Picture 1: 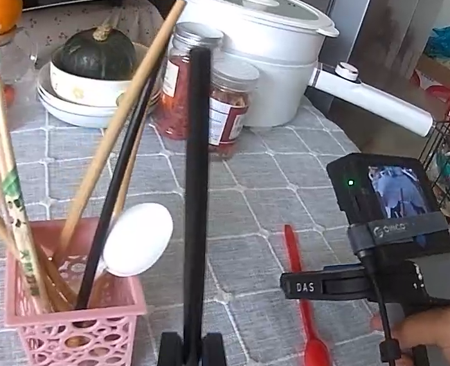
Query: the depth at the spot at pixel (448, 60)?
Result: 89.0 inches
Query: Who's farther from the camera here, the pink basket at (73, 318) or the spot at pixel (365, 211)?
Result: The spot at pixel (365, 211)
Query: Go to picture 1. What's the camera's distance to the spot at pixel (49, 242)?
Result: 8.9 inches
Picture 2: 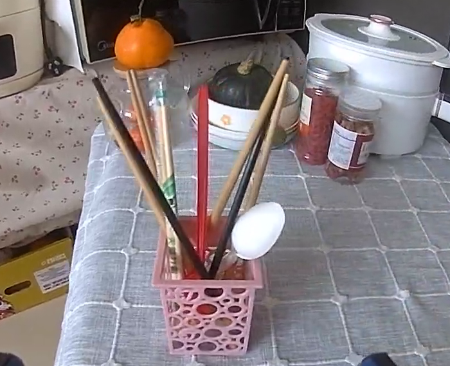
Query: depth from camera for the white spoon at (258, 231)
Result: 10.4 inches
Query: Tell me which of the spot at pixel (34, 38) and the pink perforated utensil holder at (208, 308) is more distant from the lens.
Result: The spot at pixel (34, 38)
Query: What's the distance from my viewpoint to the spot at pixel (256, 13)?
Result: 27.5 inches
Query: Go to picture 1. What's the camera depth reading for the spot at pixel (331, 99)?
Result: 29.8 inches
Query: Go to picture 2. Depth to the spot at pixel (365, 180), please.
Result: 20.8 inches
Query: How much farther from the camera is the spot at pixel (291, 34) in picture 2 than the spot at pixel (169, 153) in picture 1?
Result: 14.8 inches
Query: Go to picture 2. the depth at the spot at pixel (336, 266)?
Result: 15.8 inches
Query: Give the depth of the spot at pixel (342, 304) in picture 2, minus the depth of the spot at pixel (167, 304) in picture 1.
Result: 1.9 inches
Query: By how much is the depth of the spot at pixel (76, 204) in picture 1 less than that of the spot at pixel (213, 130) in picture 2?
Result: 14.0 inches
